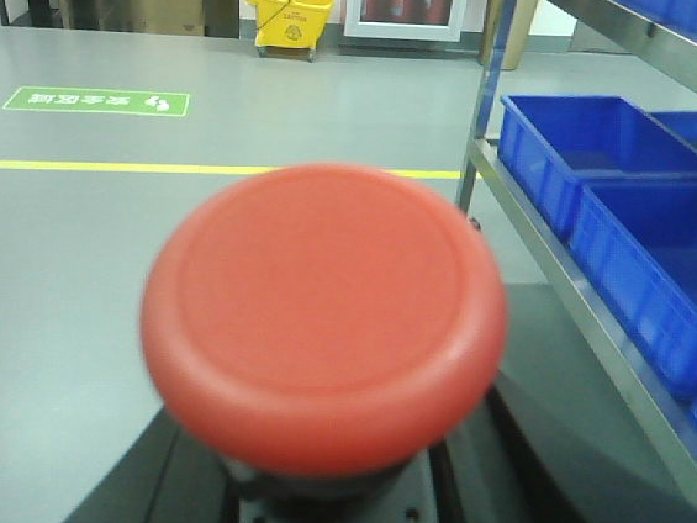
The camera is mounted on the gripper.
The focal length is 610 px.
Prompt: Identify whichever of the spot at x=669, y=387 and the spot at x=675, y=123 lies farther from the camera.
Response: The spot at x=675, y=123

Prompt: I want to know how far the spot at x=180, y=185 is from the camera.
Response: 2.18 m

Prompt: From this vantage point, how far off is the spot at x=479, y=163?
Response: 1.70 m

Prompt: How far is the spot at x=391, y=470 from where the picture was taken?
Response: 0.08 m

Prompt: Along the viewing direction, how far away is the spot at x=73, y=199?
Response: 2.04 m

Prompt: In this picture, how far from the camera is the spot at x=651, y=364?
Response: 1.03 m

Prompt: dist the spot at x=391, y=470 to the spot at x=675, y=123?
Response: 1.82 m

